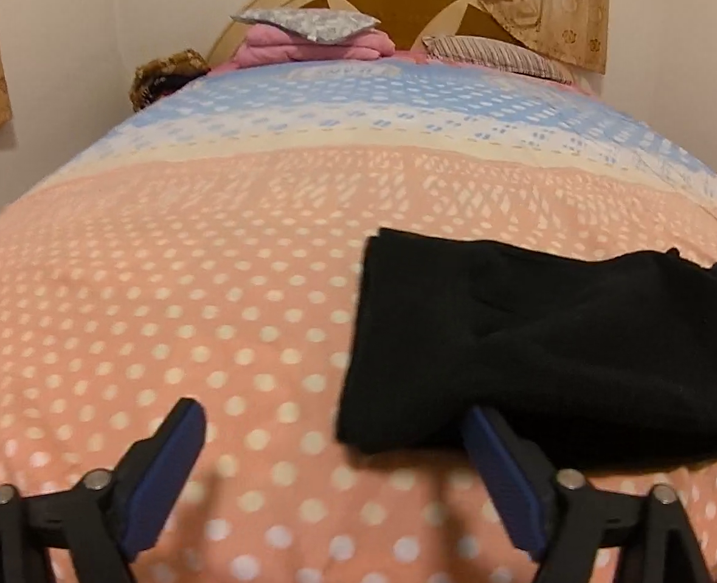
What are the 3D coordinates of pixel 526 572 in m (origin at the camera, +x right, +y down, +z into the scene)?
(0.068, 0.107, 0.103)

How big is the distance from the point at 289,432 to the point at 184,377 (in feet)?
0.20

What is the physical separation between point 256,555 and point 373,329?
10.6cm

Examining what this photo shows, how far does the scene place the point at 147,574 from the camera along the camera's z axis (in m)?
0.09

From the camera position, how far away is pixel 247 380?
16.8 centimetres

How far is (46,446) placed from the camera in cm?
12.0

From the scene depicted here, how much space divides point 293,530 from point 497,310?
13.6cm

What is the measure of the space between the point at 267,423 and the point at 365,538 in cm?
6.5

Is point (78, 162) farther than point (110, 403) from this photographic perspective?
Yes

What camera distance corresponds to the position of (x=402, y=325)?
0.16m

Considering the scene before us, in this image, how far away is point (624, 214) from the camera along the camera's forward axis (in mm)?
303

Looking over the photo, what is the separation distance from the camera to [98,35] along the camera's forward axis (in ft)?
3.74

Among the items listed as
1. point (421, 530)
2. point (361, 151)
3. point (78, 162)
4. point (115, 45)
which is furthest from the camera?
point (115, 45)

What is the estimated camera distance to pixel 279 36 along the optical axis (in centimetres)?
108.4

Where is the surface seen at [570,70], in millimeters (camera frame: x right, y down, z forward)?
(1132, -1155, 1474)

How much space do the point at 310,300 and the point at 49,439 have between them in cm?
16.4

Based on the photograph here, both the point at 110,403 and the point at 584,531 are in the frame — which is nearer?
the point at 584,531

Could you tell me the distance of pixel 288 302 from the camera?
0.21m

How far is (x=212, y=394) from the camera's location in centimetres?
16.1

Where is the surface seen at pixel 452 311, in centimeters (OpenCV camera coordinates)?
(4.3, 0.9, 16.7)

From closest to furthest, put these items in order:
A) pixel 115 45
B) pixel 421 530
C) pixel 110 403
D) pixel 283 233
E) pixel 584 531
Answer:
pixel 584 531 < pixel 421 530 < pixel 110 403 < pixel 283 233 < pixel 115 45

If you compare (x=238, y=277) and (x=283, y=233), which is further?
(x=283, y=233)

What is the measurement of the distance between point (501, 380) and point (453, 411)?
2.0 centimetres
